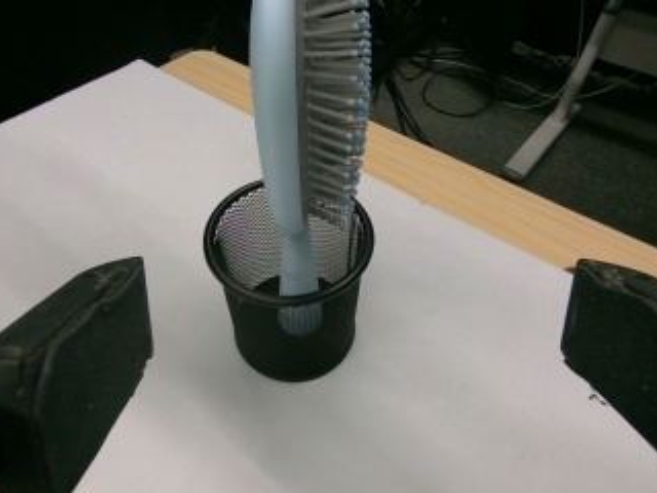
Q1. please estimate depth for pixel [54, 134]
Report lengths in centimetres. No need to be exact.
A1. approximately 44 centimetres

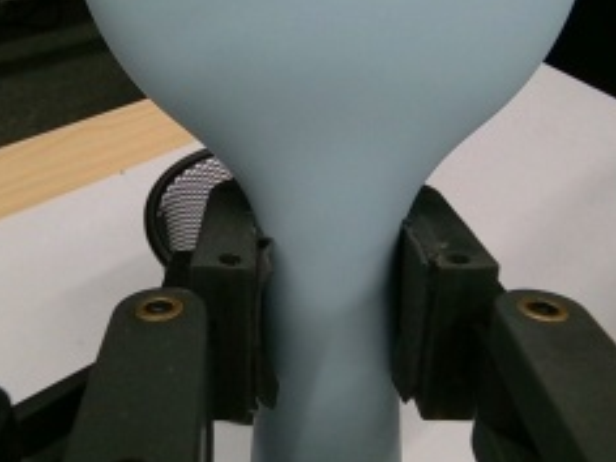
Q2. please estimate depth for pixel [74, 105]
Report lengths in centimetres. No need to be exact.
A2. approximately 151 centimetres

